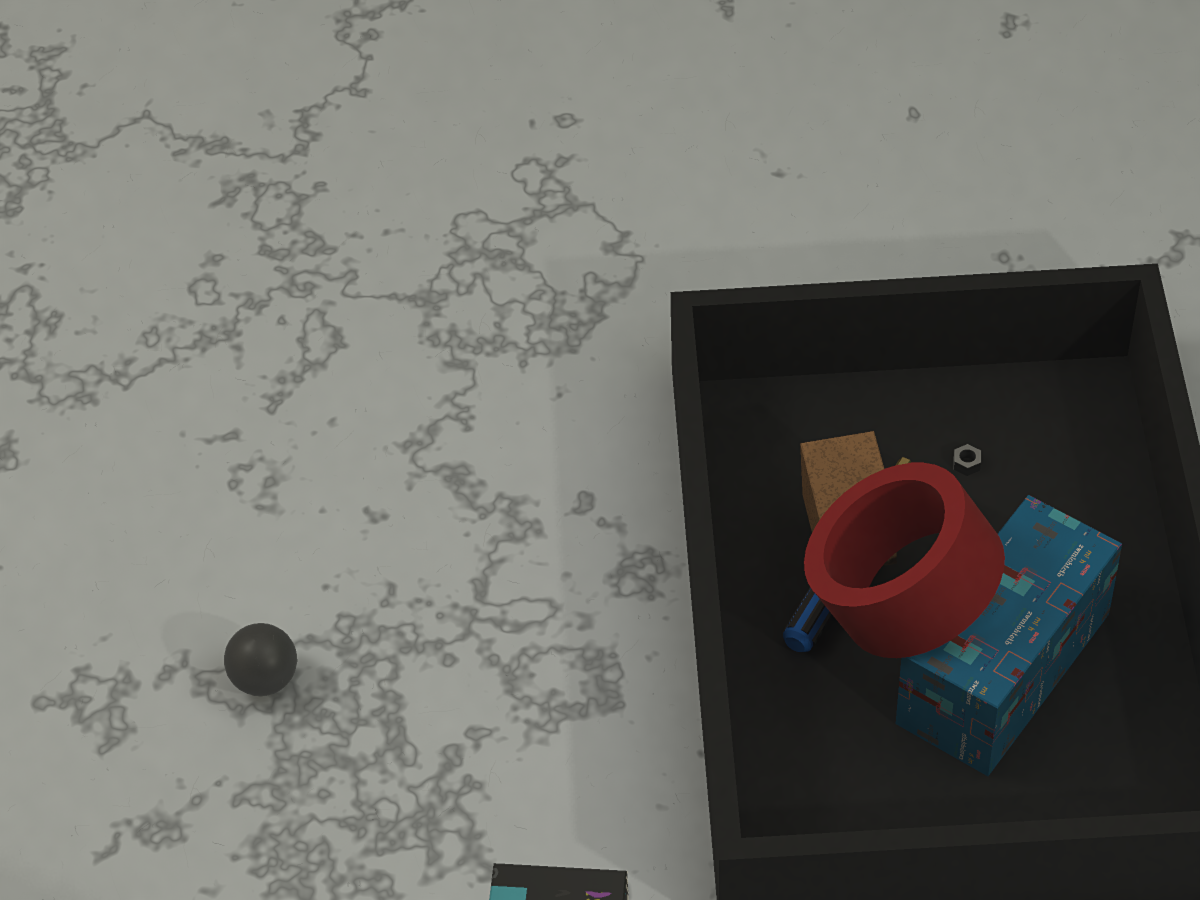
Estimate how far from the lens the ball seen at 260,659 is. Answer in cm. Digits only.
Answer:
162
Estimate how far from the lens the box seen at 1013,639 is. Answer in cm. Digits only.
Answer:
157
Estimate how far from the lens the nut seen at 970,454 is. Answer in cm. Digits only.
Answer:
174
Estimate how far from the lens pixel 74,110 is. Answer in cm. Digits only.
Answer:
196
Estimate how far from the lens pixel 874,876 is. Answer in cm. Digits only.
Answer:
151
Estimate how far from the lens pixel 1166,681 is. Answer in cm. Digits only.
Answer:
164
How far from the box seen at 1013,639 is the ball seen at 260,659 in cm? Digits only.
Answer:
43
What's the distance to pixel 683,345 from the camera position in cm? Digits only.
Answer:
171
